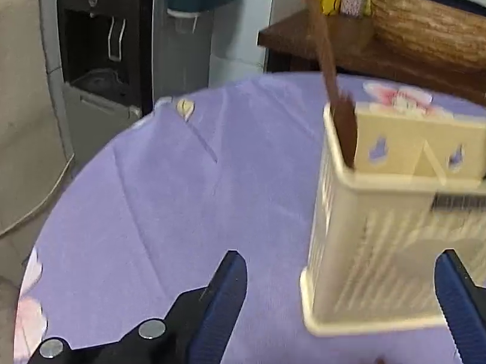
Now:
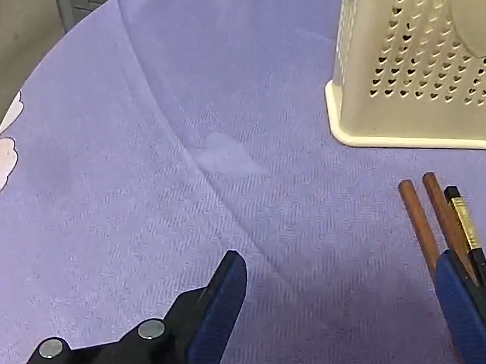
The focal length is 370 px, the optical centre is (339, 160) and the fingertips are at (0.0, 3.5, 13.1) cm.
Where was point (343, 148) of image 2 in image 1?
[313, 338]
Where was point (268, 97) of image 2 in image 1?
[253, 287]
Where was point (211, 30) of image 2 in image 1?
[200, 201]
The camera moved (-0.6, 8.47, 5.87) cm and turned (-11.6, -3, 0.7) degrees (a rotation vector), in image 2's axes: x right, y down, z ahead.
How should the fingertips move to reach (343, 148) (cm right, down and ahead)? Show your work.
Same point in image 1: (313, 338)
Lens distortion: too large to triangulate
Depth by eye ≈ 21.5 cm
Right of the camera = (x - centre x) · depth / focal length = (343 - 339) · 21.5 / 370 = 0.2 cm
Down from the camera = (y - centre y) · depth / focal length = (148 - 160) · 21.5 / 370 = -0.7 cm
Offset = (right, down, depth) - fingertips = (0.2, -0.7, 21.5) - (0.0, 3.5, 13.1) = (0.2, -4.2, 8.4) cm
If I closed now, would that point be between the fingertips? no
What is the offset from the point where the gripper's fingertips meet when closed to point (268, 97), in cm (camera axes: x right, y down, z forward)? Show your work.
Same point in image 1: (253, 287)
Lens distortion: too large to triangulate
Depth by eye ≈ 23.4 cm
Right of the camera ≈ -4.6 cm
Down from the camera ≈ -4.1 cm
Offset = (right, down, depth) - fingertips = (-4.6, -4.1, 23.4) - (0.0, 3.5, 13.1) = (-4.6, -7.6, 10.3) cm
If I closed now, would that point be between the fingertips? no
